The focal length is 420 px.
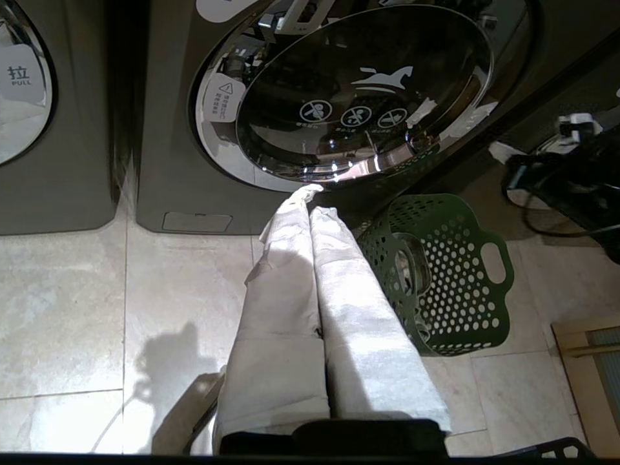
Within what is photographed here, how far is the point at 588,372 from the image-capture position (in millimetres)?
1445

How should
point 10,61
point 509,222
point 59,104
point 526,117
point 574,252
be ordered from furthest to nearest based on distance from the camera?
point 574,252
point 509,222
point 526,117
point 59,104
point 10,61

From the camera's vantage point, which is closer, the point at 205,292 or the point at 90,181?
the point at 90,181

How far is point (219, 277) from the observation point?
3.774 ft

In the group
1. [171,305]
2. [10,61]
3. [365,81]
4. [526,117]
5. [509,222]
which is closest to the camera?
[10,61]

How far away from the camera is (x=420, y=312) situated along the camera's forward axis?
1.320m

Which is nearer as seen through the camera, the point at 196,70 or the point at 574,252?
the point at 196,70

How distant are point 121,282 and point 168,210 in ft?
0.799

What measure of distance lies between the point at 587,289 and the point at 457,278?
0.796 metres

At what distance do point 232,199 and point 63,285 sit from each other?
47.5cm

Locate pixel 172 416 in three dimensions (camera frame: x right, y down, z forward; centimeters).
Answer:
(-33.1, 44.4, 97.8)

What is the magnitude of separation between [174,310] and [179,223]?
8.99 inches

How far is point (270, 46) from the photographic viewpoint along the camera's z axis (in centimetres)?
55.9

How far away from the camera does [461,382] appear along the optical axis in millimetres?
1327

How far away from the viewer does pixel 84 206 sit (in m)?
0.910

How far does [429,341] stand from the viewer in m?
1.249

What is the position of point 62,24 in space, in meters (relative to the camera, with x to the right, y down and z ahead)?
(-0.286, -0.240, 0.459)

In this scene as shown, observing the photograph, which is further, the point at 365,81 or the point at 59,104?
the point at 365,81

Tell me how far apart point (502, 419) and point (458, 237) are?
1.999 ft

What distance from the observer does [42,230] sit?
0.967 m

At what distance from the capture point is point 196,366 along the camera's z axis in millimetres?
1040

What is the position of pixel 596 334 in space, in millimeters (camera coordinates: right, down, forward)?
(901, 323, 1415)

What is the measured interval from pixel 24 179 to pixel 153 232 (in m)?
0.405
